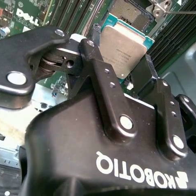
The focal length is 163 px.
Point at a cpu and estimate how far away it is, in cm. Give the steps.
Position in the image: (124, 43)
Opposite edges: (99, 35), (139, 61)
Span in pixels = sqrt((139 - 99)**2 + (61 - 35)**2) = 48 px
Real span ~ 4.7 cm
Distance = focal length * real span / span in pixels = 163 * 4.7 / 48 = 16.0 cm
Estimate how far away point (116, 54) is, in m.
0.158
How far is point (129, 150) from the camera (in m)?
0.073
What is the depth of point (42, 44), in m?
0.095
